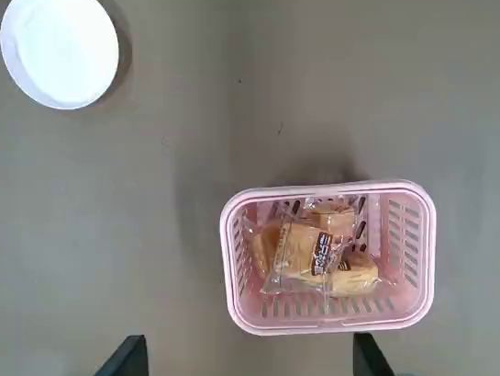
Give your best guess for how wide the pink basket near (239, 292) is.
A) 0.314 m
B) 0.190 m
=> B
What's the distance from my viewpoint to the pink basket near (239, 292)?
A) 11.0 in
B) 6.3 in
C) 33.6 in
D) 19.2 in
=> D
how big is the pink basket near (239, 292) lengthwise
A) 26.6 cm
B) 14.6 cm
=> A
